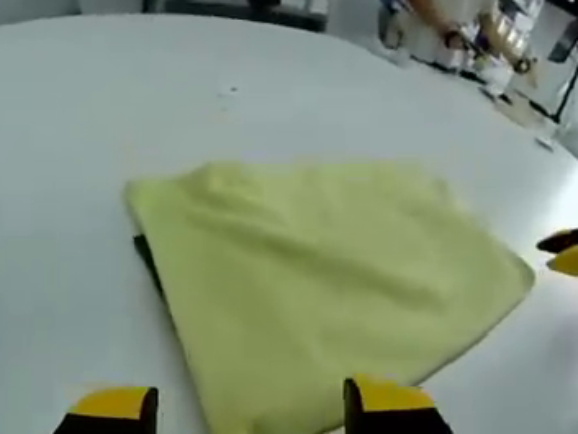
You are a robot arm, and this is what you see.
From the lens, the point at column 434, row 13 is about 128.4 cm away.
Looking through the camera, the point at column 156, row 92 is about 40.8 cm away.
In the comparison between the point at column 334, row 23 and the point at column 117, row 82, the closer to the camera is the point at column 117, row 82.
